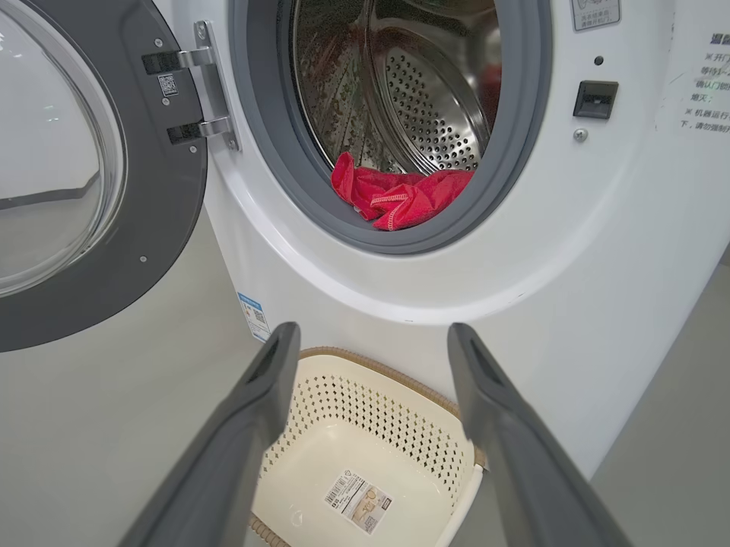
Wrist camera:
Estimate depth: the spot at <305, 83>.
0.512 m

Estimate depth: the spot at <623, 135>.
0.246 m

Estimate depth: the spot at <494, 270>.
0.353 m

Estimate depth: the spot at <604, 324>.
0.293 m

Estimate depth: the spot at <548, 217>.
0.301 m

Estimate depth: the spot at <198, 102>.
0.453 m

